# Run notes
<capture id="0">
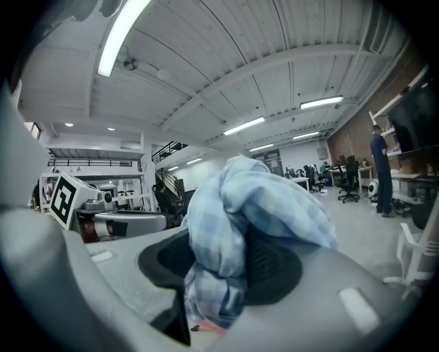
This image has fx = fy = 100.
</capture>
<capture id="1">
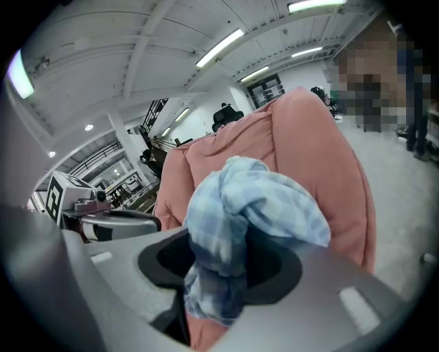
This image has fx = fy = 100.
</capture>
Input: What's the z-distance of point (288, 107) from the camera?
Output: 0.20 metres
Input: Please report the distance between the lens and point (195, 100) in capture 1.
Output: 3.93 metres
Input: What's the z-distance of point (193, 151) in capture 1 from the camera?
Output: 0.43 metres
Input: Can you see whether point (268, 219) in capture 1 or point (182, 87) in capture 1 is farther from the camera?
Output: point (182, 87) in capture 1
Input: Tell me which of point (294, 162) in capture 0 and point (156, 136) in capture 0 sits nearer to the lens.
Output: point (156, 136) in capture 0
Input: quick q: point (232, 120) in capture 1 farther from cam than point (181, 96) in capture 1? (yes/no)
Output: no
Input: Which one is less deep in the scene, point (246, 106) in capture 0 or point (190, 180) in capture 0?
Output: point (246, 106) in capture 0
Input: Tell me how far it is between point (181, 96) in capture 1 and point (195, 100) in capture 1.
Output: 1.14 metres
